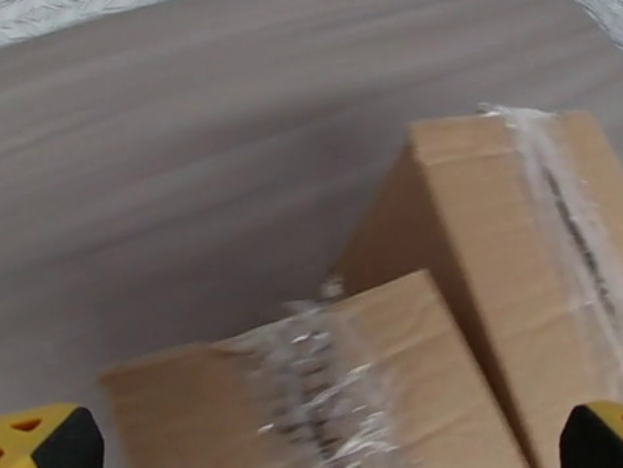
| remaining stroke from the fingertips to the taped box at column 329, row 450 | 5 centimetres |
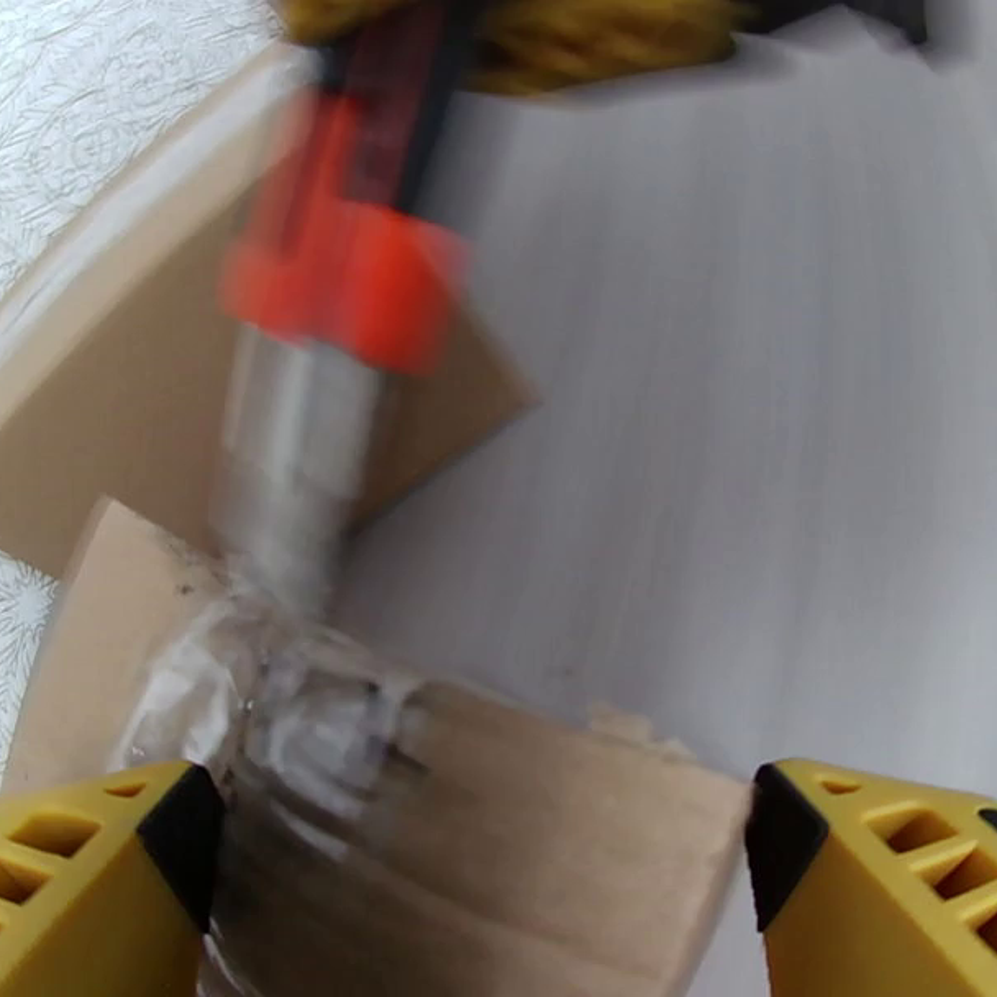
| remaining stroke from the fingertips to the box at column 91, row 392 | 14 centimetres |
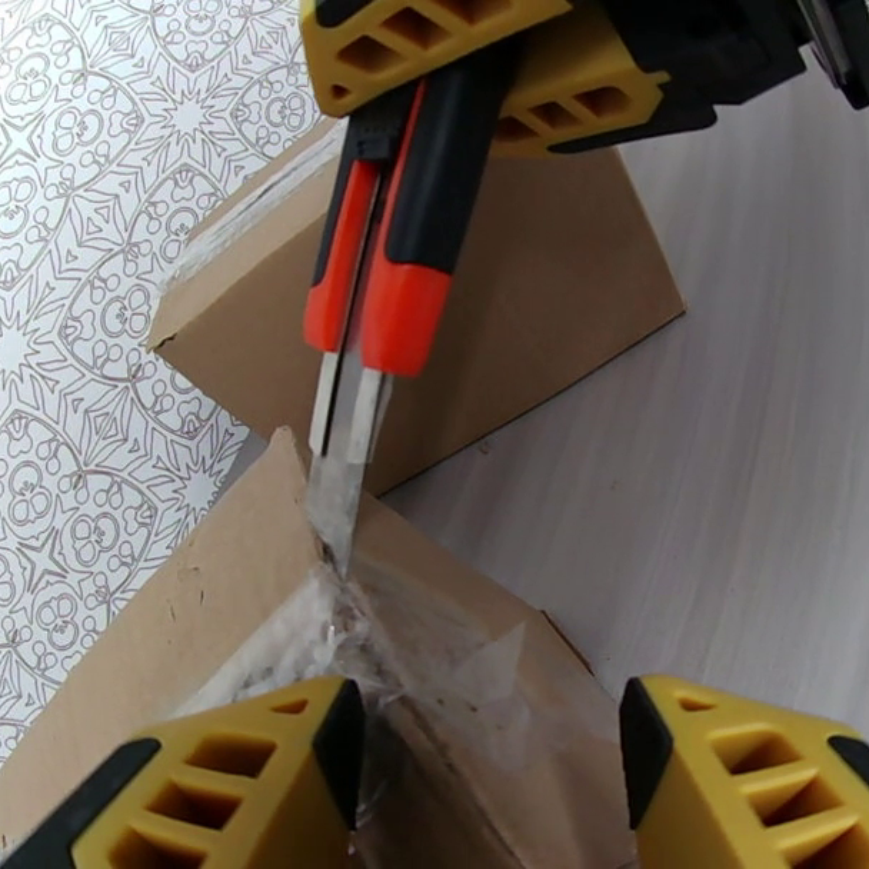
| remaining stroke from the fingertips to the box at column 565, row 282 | 22 centimetres |
